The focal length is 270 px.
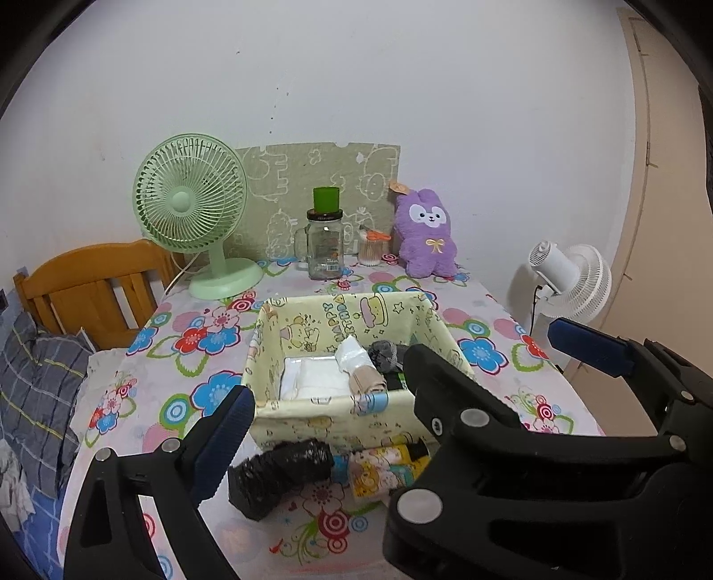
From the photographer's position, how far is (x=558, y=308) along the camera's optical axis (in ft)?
2.13

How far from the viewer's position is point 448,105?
512 mm

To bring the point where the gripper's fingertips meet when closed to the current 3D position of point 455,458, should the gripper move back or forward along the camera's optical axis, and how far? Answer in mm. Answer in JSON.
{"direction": "back", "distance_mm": 78}

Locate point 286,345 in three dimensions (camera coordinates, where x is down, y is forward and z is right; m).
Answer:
(0.043, 0.339, -0.093)

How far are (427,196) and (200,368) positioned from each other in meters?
0.59

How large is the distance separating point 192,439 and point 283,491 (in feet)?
0.56

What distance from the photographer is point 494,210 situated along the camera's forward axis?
27.05 inches

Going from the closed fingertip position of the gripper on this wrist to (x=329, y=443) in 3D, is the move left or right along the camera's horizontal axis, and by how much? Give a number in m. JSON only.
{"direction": "left", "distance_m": 0.026}

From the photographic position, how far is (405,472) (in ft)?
0.68

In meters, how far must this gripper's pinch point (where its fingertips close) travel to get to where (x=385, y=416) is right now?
0.10

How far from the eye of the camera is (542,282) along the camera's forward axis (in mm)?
683

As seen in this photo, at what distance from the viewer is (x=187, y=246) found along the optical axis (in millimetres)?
410

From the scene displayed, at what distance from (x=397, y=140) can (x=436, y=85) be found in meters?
0.19

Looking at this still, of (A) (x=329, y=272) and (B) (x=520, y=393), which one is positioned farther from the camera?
(A) (x=329, y=272)

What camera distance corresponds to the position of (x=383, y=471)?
210 mm

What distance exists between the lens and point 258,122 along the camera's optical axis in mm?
480

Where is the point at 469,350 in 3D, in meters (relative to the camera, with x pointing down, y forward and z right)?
(0.059, 0.390, 0.167)

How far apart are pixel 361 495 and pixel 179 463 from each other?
0.18 m

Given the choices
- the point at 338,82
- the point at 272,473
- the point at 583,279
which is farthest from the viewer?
the point at 583,279

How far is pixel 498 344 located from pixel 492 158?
1.736 feet

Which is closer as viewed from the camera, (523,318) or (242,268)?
(242,268)

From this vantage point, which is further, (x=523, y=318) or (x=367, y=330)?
(x=523, y=318)

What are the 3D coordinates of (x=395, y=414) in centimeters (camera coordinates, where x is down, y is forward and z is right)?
(8.2, 20.9, 3.0)

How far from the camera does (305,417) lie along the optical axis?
0.625 ft

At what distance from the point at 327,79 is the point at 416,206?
1.222 ft

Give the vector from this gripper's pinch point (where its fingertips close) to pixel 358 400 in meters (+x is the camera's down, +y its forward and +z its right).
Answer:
(0.031, 0.064, -0.001)

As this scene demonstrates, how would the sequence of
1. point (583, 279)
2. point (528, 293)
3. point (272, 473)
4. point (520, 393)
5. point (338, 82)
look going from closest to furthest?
point (272, 473)
point (520, 393)
point (338, 82)
point (583, 279)
point (528, 293)
